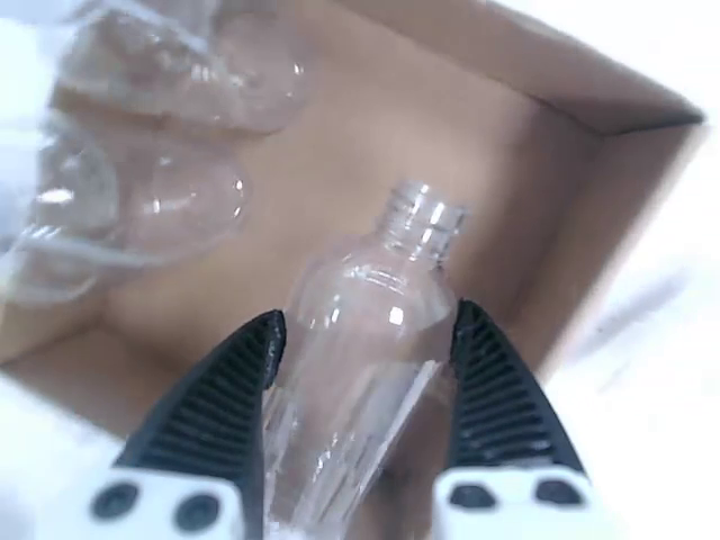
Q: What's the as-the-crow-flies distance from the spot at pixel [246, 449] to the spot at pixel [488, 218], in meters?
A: 0.130 meters.
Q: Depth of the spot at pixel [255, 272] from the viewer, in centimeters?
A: 21.0 centimeters.
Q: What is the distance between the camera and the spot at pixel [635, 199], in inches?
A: 5.4 inches.
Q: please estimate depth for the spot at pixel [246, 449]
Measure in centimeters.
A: 9.2 centimeters.
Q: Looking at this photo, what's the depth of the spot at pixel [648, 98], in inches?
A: 5.3 inches.
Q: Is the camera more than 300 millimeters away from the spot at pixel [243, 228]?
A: No.
